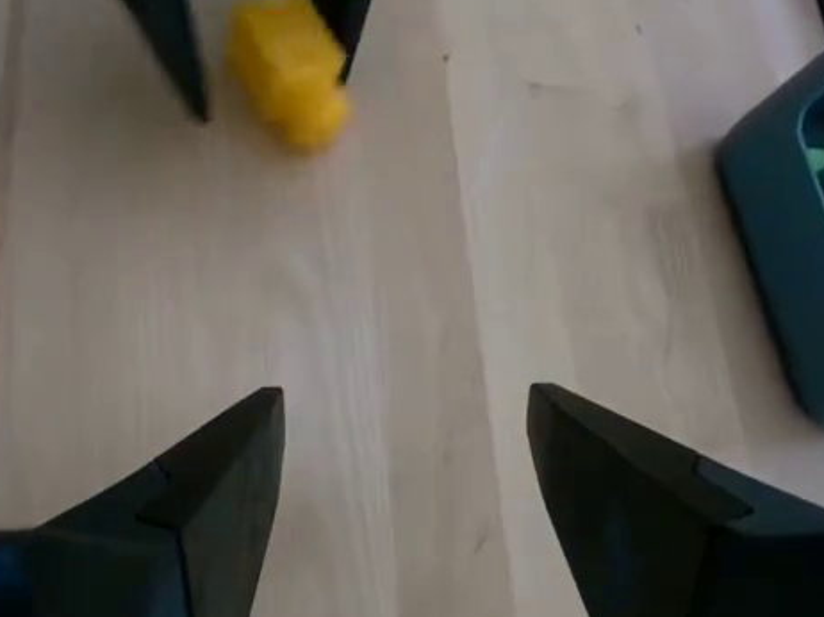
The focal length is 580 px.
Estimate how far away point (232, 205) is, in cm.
23.3
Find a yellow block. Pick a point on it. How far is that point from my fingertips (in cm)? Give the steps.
Where the fingertips would meet: pixel (406, 410), depth ~ 10.9 cm
Yellow block: pixel (284, 50), depth ~ 22.7 cm
Forward = object depth - fingertip depth = 22.7 - 10.9 = 11.8 cm
Right of the fingertips ~ -3.6 cm
Down from the fingertips ~ -12.2 cm
Total distance = sqrt(forward**2 + right**2 + down**2) = sqrt(11.8**2 + (-3.6)**2 + (-12.2)**2) = 17.4 cm
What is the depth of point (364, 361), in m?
0.233
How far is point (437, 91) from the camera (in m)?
0.281
